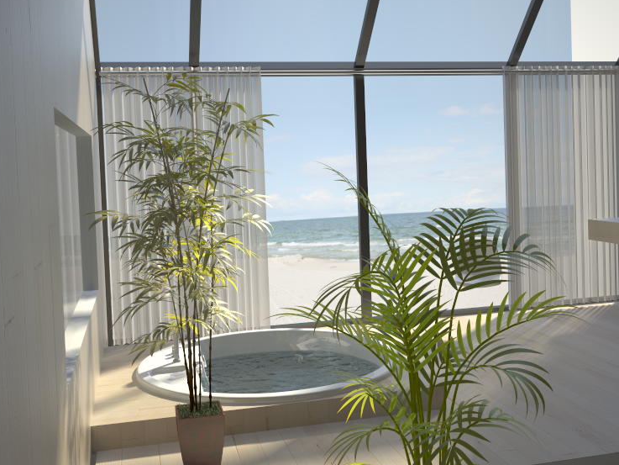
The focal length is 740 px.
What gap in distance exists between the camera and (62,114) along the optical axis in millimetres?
2892

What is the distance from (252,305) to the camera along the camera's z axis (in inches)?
231

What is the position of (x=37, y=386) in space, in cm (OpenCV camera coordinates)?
(-68, 38, 189)

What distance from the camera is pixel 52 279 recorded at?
2299 millimetres

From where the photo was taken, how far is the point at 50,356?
2.19 m

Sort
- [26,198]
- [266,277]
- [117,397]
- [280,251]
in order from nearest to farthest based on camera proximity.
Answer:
[26,198]
[117,397]
[266,277]
[280,251]

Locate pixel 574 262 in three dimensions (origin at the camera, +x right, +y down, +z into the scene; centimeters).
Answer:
(232, 26, 647)

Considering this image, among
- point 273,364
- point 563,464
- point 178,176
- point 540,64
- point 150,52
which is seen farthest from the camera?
point 150,52

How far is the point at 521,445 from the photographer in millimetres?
3483

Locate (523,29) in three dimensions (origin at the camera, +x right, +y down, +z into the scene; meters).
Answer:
(1.77, -1.68, 6.02)

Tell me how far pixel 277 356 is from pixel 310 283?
11459 millimetres

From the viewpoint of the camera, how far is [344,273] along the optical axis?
1671 centimetres

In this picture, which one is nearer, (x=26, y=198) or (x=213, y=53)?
(x=26, y=198)

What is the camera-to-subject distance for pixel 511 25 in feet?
52.9

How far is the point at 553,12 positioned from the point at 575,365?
13110mm

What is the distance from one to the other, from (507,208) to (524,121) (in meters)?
0.75

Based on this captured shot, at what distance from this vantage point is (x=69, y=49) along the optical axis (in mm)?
3257

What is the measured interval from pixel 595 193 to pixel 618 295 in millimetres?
949

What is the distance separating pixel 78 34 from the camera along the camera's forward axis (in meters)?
3.88

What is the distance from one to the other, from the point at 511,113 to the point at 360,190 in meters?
1.48

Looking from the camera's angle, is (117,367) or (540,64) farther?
(540,64)

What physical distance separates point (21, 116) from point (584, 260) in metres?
5.64

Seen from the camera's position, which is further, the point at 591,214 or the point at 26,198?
the point at 591,214
